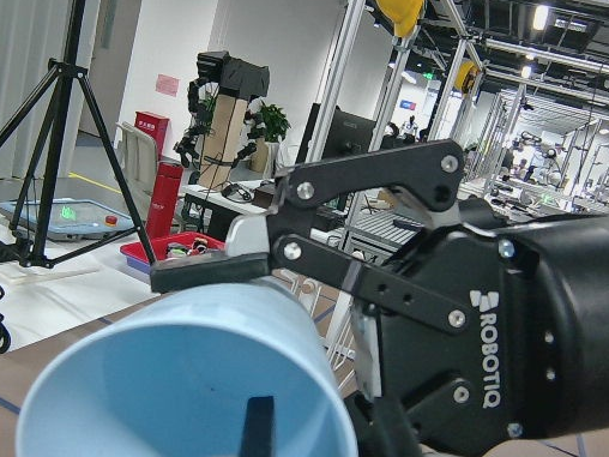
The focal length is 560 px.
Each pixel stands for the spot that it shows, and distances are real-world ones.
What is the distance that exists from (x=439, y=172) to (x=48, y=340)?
0.689m

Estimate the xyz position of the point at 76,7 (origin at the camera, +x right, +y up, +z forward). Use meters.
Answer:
(-0.394, 0.381, 0.950)

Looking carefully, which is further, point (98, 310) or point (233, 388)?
point (98, 310)

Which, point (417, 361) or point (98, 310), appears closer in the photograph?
point (417, 361)

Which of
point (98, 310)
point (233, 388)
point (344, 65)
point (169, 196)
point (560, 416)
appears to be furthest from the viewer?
point (169, 196)

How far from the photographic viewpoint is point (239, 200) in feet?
7.229

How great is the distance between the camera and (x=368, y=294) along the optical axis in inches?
7.11

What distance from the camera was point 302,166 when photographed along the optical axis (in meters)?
0.180

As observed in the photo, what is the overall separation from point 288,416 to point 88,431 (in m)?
0.068

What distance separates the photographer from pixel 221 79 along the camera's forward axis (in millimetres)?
2097

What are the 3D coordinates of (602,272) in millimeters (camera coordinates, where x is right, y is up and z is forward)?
(94, -14, 178)

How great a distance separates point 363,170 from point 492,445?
0.342 feet

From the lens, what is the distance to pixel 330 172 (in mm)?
180

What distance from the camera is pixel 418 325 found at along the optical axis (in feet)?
0.609

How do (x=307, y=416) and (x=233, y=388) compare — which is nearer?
(x=307, y=416)

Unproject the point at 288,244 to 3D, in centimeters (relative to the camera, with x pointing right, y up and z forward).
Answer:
(-0.5, -0.5, 17.9)

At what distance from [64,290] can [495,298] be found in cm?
102.2

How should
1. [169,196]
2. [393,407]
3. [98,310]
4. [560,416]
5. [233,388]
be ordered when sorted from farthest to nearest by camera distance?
[169,196]
[98,310]
[233,388]
[560,416]
[393,407]

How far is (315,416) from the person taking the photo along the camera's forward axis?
0.182 metres

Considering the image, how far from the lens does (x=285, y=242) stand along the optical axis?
7.04 inches

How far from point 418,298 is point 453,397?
3.7 cm

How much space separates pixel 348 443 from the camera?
0.462ft

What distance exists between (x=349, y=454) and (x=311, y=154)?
49.47 inches
